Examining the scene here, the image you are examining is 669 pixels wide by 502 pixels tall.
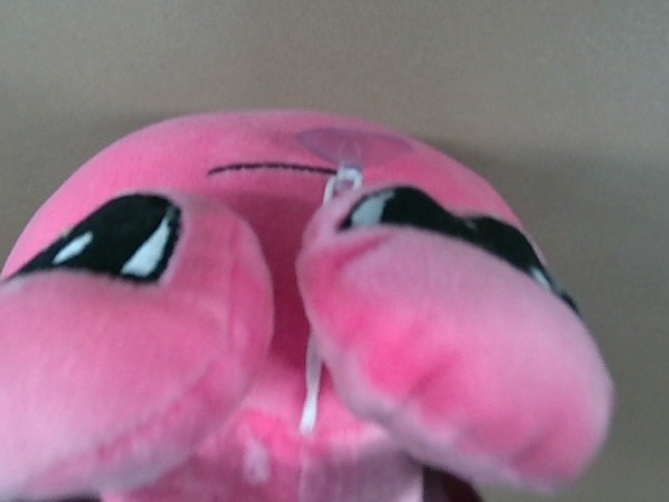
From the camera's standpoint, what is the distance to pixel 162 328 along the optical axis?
0.258 feet

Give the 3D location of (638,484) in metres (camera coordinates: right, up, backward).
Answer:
(0.152, -0.117, -0.308)

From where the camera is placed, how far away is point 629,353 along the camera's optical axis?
28.7cm

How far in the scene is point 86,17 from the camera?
237mm

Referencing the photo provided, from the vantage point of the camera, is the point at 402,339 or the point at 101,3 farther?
the point at 101,3

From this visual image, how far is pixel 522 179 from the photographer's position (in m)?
0.262

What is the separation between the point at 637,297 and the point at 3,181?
0.288 metres

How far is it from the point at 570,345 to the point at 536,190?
0.190 m

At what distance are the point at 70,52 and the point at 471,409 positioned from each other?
0.749 ft

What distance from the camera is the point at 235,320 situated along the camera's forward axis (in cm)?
8.5

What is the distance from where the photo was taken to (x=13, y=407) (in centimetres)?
7.2

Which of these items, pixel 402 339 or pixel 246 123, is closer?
pixel 402 339

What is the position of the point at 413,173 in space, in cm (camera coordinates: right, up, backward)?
(2.2, 2.2, -16.7)

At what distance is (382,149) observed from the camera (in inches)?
6.68

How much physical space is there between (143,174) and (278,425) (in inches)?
2.84

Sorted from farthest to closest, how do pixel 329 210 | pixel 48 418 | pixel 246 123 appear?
pixel 246 123, pixel 329 210, pixel 48 418

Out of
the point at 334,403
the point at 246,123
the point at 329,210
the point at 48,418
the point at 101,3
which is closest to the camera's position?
the point at 48,418

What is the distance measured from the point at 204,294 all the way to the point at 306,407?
0.050m

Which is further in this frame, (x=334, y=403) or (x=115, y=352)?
(x=334, y=403)

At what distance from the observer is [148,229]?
0.094 metres

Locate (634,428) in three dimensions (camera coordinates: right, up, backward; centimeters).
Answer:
(14.5, -8.6, -29.9)

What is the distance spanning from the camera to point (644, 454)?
0.996 ft
